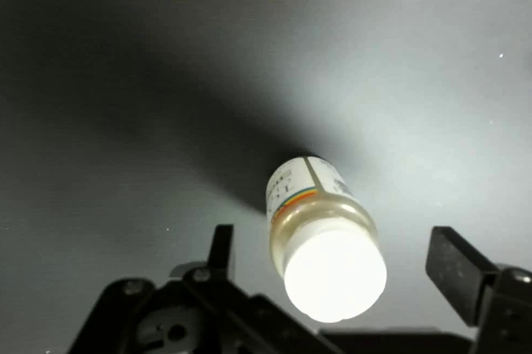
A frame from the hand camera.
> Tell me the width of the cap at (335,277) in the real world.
40 millimeters.
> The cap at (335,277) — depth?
160 millimeters.
